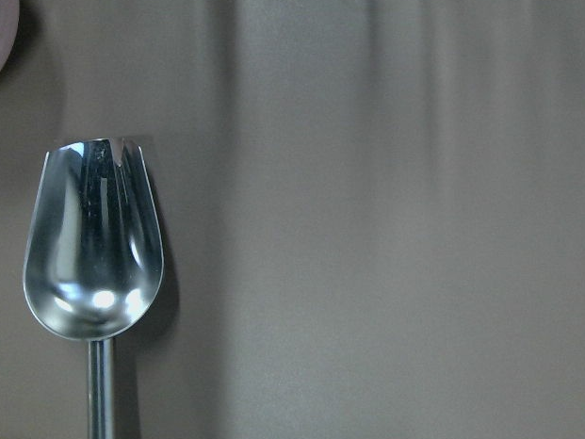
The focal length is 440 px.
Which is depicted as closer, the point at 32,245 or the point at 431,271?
the point at 32,245

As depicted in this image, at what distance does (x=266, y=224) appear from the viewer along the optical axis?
1.111ft

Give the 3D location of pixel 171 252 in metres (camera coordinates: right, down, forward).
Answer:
(-0.094, 0.025, 0.340)

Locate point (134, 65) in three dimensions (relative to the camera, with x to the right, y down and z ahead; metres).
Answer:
(-0.122, -0.119, 0.336)

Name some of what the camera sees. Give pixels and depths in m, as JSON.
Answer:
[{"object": "metal scoop", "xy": [92, 249], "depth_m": 0.310}]

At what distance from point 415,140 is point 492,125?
0.197 feet

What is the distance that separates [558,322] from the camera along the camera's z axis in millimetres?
339

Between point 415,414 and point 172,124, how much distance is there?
0.967 ft

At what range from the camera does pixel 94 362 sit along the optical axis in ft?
0.981

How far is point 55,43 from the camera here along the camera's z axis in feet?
1.102

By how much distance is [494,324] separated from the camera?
33.9 centimetres

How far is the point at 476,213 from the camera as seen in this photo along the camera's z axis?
0.337m

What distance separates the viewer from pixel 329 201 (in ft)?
1.108

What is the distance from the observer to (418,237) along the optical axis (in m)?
0.338

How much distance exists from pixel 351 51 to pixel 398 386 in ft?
0.864

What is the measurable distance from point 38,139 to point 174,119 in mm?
107

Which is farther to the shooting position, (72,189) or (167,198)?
(167,198)
